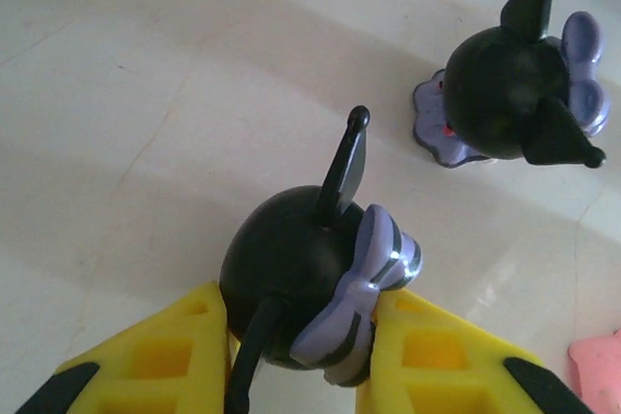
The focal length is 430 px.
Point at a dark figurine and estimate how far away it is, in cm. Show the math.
Position in the image: (308, 265)
Opposite edges: (237, 234), (375, 302)
Size in the image = sqrt((375 - 237)**2 + (302 - 234)**2) = 154 px
Physical size ~ 3.1 cm
Depth = focal length * physical size / size in the image = 430 * 3.1 / 154 = 8.7 cm
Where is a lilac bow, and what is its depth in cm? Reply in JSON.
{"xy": [335, 342], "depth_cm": 7.0}
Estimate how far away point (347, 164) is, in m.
0.08
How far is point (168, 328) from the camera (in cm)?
7.4
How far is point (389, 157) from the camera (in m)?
0.14
